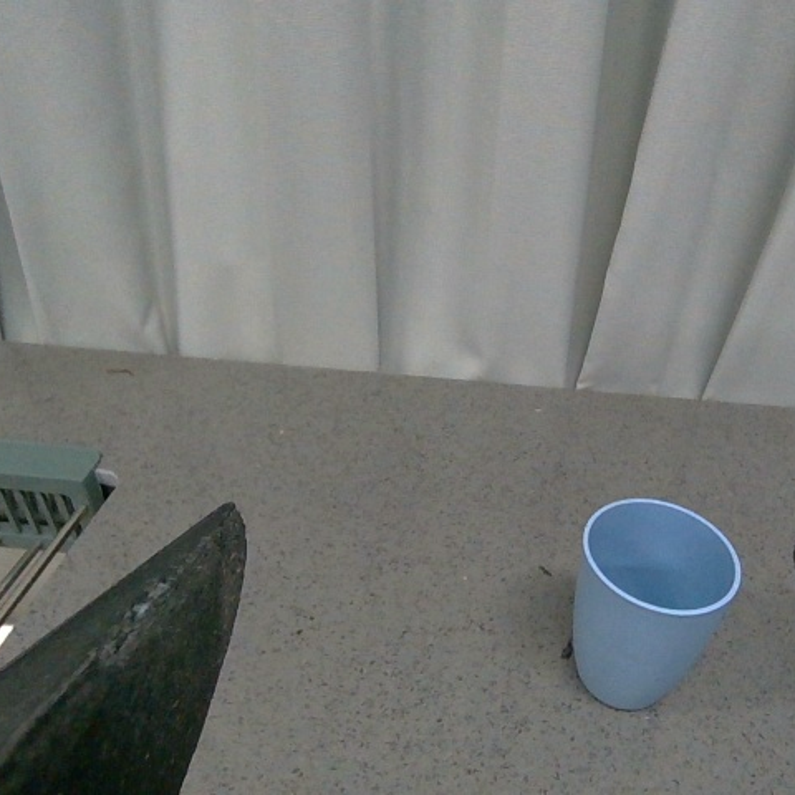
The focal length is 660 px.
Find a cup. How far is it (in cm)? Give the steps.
Position in the image: (660, 578)
Edges: (641, 708), (669, 505)
Apparent size = √((669 - 641)² + (708 - 505)²) = 205 px
True size ≈ 11.3 cm
Depth = focal length · true size / apparent size = 660 · 11.3 / 205 = 36.4 cm
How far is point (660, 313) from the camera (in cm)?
61.2
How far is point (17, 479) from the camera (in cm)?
47.9
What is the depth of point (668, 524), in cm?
37.1
